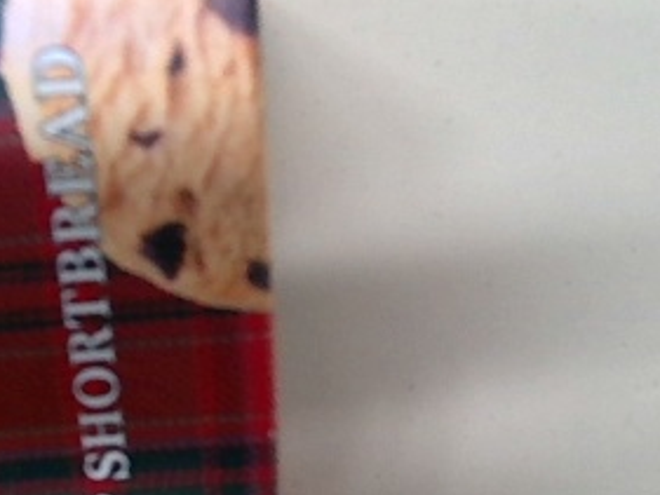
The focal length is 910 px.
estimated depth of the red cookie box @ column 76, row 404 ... 8 cm
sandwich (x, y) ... not in the image
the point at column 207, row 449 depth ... 8 cm
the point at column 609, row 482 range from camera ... 19 cm
